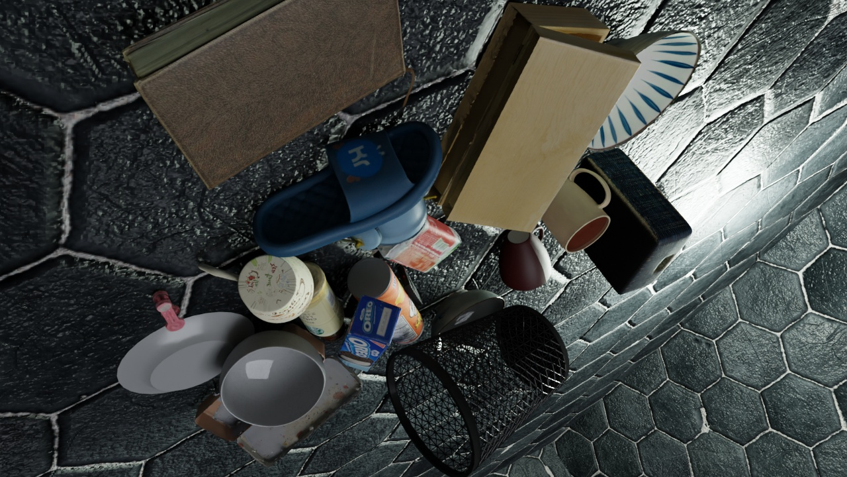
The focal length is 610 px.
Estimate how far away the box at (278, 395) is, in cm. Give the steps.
Opposite edges: (319, 340), (223, 438)
Real size ≈ 20.1 cm
Apparent size = √((319 − 223)² + (438 − 340)²) = 137 px
Distance from the camera = focal length × real size ÷ apparent size = 610 × 20.1 ÷ 137 = 89.5 cm
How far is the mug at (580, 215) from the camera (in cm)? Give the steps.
Opposite edges: (603, 179), (560, 245)
Real size ≈ 12.0 cm
Apparent size = √((603 − 560)² + (245 − 179)²) = 79 px
Distance from the camera = focal length × real size ÷ apparent size = 610 × 12.0 ÷ 79 = 92.7 cm
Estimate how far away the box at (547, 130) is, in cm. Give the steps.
Opposite edges: (583, 8), (475, 224)
Real size ≈ 27.2 cm
Apparent size = √((583 − 475)² + (224 − 8)²) = 241 px
Distance from the camera = focal length × real size ÷ apparent size = 610 × 27.2 ÷ 241 = 68.8 cm
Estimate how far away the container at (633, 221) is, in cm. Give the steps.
Opposite edges: (579, 164), (667, 267)
Real size ≈ 21.2 cm
Apparent size = √((667 − 579)² + (267 − 164)²) = 135 px
Distance from the camera = focal length × real size ÷ apparent size = 610 × 21.2 ÷ 135 = 95.8 cm
